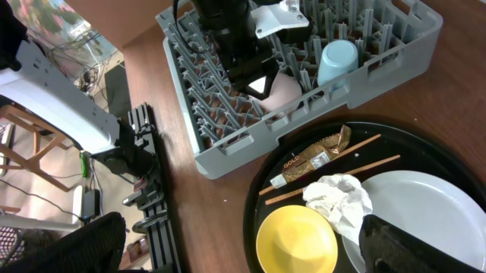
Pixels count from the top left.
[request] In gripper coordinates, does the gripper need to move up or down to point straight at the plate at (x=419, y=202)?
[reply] Down
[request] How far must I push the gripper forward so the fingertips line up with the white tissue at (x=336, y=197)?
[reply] 22.8 cm
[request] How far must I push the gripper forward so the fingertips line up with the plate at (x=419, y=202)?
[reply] 22.4 cm
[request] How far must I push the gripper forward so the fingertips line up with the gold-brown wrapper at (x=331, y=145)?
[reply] 32.2 cm
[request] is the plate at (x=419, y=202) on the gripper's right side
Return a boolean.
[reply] True
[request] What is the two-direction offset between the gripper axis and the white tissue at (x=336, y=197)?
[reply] 14.3 cm to the right and 16.7 cm down
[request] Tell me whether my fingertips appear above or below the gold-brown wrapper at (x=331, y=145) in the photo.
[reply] Below
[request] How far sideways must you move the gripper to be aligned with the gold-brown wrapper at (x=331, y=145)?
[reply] 15.9 cm to the right
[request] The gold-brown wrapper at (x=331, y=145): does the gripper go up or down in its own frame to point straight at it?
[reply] Down
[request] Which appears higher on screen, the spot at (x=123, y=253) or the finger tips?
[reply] The finger tips
